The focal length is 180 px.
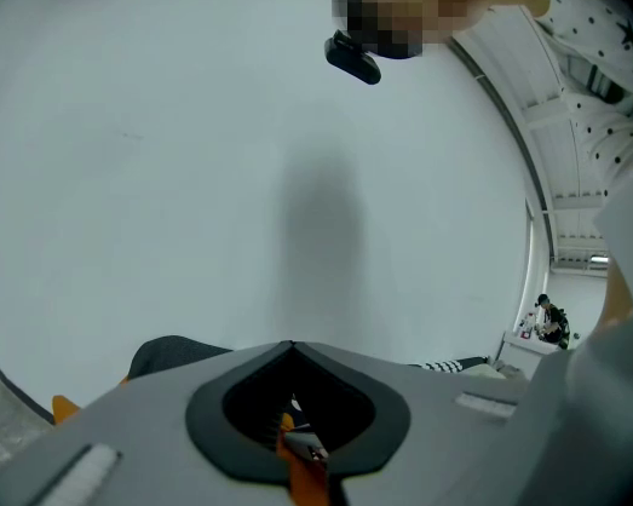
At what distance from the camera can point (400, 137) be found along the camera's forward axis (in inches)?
19.20

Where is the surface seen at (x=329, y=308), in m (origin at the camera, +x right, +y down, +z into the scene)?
(0.032, 0.126, 0.410)

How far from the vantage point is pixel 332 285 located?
1.343 feet

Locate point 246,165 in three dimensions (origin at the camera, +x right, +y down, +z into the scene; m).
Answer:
(-0.138, -0.179, 0.331)

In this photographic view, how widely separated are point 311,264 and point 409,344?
0.431m

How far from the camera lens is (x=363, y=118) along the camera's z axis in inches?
17.25

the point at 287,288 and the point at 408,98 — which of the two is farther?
the point at 408,98

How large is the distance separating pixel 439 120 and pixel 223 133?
0.798 meters

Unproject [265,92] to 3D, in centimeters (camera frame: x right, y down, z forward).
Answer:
(-10.9, -37.9, 33.7)

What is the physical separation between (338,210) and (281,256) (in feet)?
0.543

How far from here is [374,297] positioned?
1.503 ft

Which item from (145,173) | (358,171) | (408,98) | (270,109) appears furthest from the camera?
(408,98)

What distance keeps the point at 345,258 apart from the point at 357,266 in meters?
0.040

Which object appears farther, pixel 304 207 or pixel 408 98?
pixel 408 98

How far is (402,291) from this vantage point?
495 millimetres

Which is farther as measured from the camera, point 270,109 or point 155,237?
point 270,109

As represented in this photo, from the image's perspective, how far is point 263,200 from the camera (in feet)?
1.136

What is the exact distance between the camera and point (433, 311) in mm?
557

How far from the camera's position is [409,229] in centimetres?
49.7

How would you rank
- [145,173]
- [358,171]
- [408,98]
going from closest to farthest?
1. [145,173]
2. [358,171]
3. [408,98]

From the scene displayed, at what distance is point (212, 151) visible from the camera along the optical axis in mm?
304

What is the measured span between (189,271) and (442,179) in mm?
790

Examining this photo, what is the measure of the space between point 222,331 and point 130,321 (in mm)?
198
